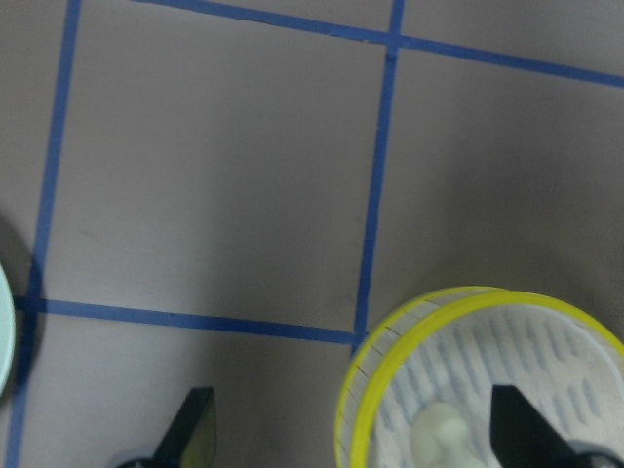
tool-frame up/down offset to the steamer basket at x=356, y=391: 6 cm down
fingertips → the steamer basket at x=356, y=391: 16 cm
